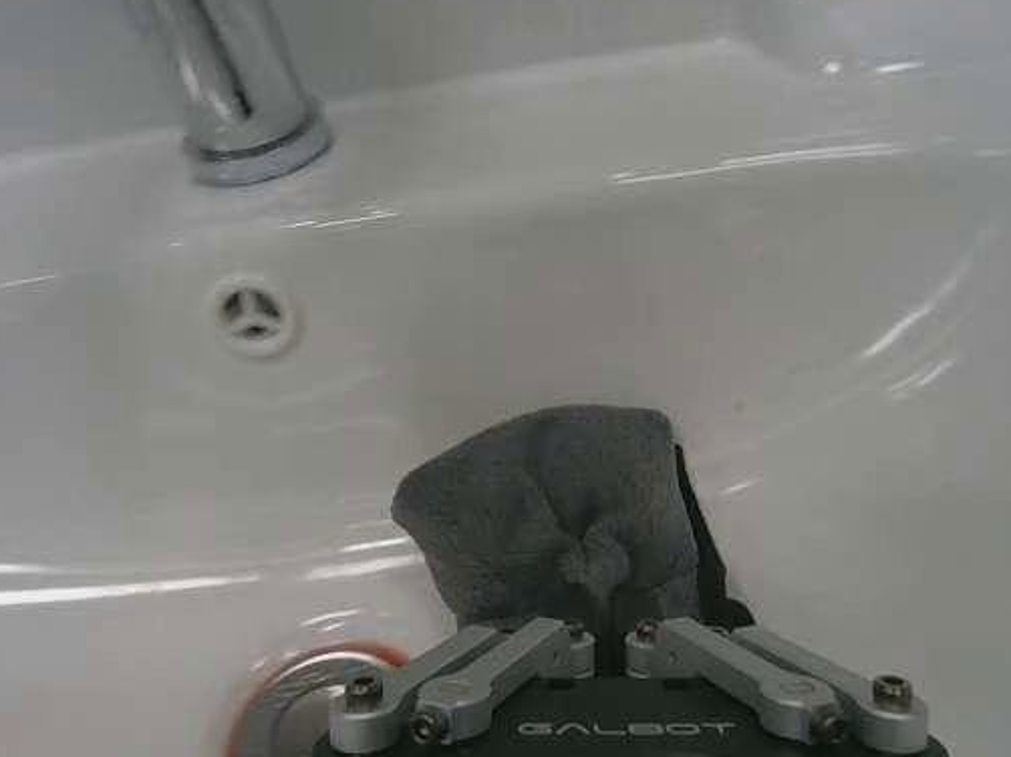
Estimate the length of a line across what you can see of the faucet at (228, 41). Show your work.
Actual span ≈ 3.6 cm
Edge pixels: (166, 67), (276, 22)
Span in the image = √((276 − 166)² + (67 − 22)²) = 119 px
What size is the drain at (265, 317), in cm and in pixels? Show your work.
Actual span ≈ 2.6 cm
Edge pixels: (212, 317), (297, 317)
Span in the image = 297 − 212 = 85 px
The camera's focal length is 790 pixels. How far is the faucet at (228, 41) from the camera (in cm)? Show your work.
Depth = focal length × actual span ÷ span in the image = 790 × 3.6 ÷ 119 = 23.9 cm
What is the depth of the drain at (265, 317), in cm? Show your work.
Depth = focal length × actual span ÷ span in the image = 790 × 2.6 ÷ 85 = 24.2 cm
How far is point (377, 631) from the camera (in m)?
0.26
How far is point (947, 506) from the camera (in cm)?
24.9
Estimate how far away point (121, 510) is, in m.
0.27
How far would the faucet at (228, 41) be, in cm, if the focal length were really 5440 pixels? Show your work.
Depth = focal length × actual span ÷ span in the image = 5440 × 3.6 ÷ 119 = 164.6 cm
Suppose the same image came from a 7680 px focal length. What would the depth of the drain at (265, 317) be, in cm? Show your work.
Depth = focal length × actual span ÷ span in the image = 7680 × 2.6 ÷ 85 = 234.9 cm
